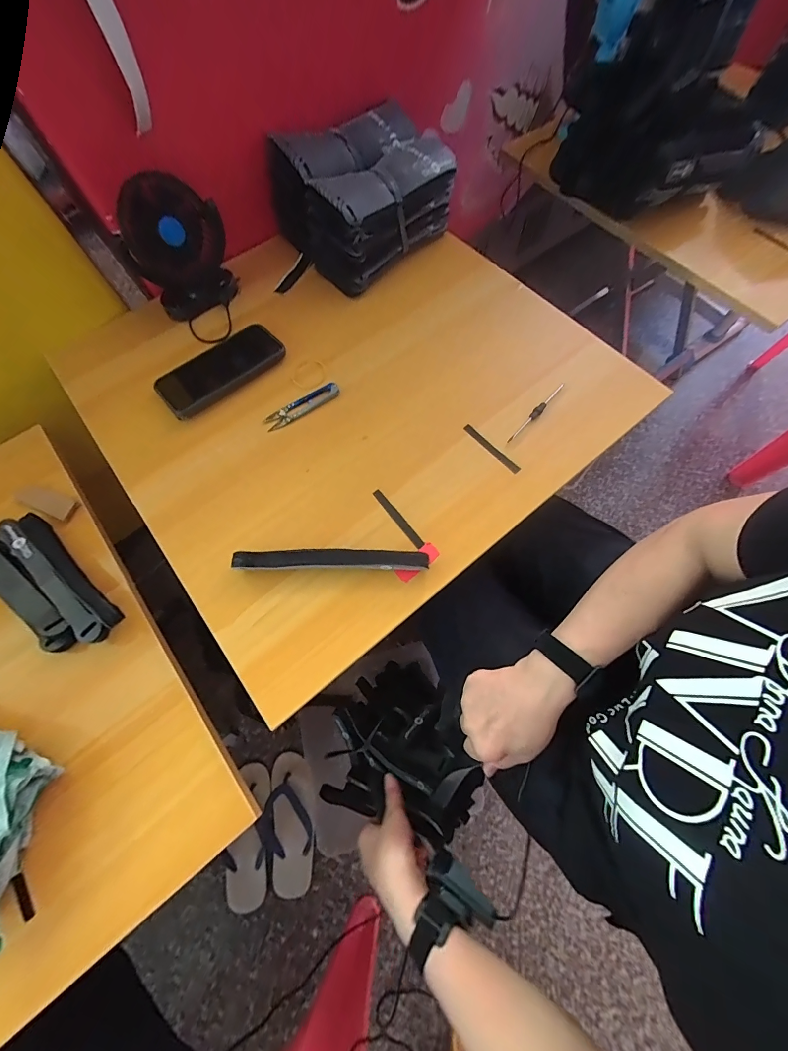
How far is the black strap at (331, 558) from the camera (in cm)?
38.8
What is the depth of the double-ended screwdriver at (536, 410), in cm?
44.9
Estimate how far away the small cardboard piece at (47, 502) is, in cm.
47.9
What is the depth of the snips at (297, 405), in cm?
46.5
